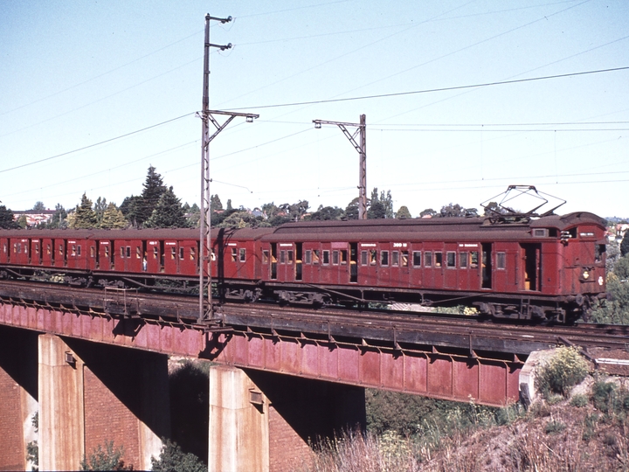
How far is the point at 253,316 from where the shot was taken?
2274 centimetres

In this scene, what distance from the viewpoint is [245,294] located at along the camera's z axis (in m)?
31.0

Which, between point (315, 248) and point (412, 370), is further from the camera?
point (315, 248)

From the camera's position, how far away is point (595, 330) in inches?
799

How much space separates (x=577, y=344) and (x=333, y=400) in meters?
12.5

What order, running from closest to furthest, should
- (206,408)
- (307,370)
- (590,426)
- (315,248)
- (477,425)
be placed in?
(590,426), (477,425), (307,370), (315,248), (206,408)

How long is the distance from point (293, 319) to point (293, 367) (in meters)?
1.73

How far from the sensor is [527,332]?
1896cm

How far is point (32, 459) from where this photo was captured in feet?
132

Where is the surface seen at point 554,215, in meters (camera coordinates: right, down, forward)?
(8.28, -0.71, 23.08)

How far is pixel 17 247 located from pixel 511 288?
112 feet

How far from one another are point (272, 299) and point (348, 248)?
6397 mm

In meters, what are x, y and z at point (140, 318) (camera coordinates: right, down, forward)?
(-7.12, 3.37, 27.35)

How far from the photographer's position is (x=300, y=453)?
25.5 m

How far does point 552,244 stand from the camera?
21584 mm

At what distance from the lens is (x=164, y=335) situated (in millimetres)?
26770

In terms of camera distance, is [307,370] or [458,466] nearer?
[458,466]

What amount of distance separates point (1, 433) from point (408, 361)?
31390 mm

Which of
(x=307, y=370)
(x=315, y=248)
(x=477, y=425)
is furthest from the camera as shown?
(x=315, y=248)

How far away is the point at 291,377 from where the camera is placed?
25831mm

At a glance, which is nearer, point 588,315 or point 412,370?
point 412,370

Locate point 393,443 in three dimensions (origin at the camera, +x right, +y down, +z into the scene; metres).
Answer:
(2.47, 6.48, 20.90)

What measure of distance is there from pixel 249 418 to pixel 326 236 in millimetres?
7918
